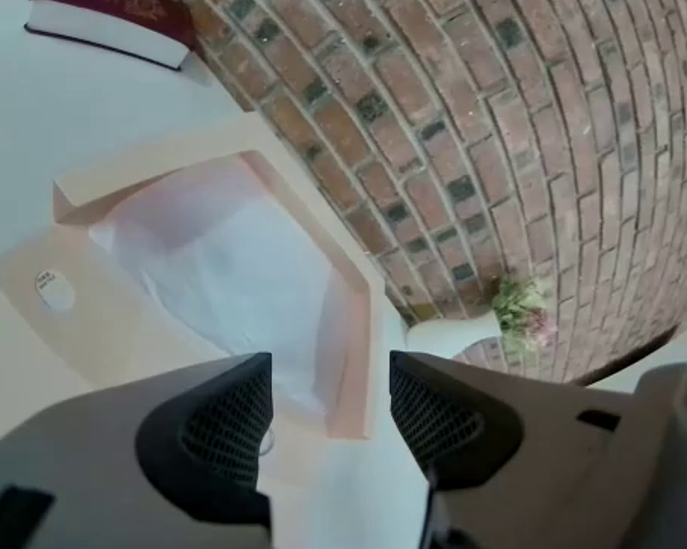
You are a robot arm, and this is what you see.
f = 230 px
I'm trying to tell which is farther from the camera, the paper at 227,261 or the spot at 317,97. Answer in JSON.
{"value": "spot at 317,97"}
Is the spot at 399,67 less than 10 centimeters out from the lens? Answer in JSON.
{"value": false}
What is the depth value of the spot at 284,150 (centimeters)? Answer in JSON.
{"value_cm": 27.6}
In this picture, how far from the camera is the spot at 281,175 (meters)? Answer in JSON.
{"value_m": 0.260}
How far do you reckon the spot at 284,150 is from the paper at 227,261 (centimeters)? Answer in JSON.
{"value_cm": 17.1}
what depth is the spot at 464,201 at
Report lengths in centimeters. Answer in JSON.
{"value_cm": 39.2}
